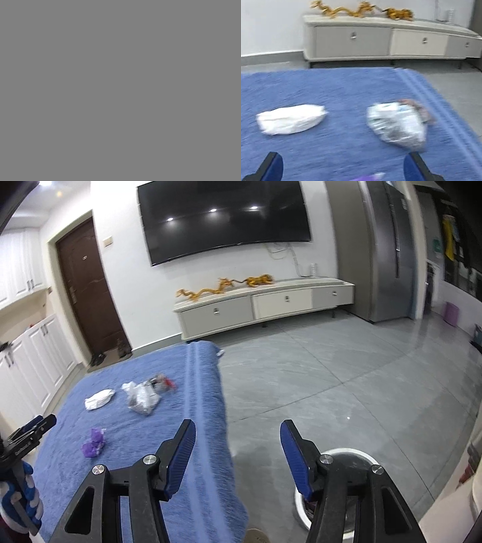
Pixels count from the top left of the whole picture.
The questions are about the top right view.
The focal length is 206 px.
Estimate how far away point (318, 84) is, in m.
0.451
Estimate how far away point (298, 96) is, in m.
0.408
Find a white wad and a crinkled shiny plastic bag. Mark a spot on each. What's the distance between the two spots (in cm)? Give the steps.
White wad: pixel (291, 120), depth ≈ 31.8 cm
Crinkled shiny plastic bag: pixel (397, 126), depth ≈ 30.2 cm
Gap in the image plane ≈ 16.3 cm
Depth gap = 31.8 − 30.2 = 1.6 cm
Distance = √(gap in the image plane² + depth gap²) = √(16.3² + 1.6²) = 16.4 cm
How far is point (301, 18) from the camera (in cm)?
152.5
